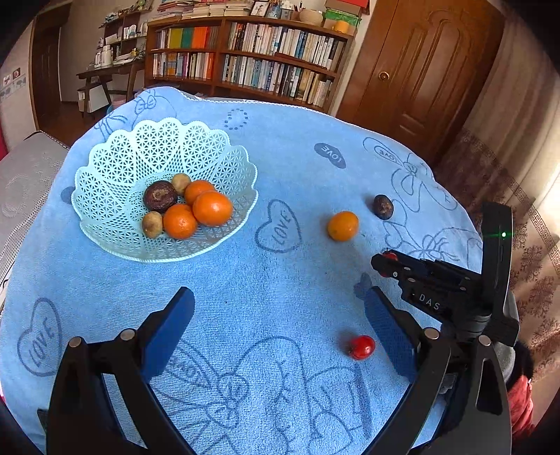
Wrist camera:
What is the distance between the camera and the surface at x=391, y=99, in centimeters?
109.3 centimeters.
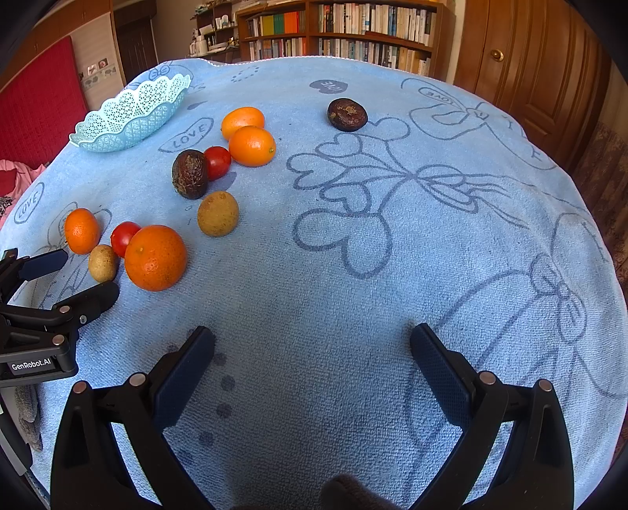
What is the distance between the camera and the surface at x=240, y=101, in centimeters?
28.8 centimeters.
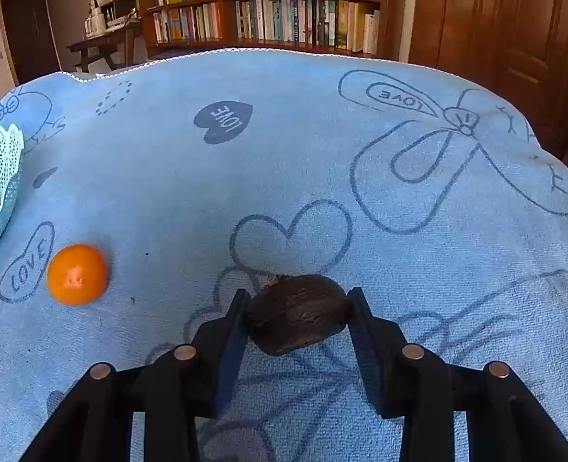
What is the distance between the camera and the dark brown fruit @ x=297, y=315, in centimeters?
9.8 centimeters.
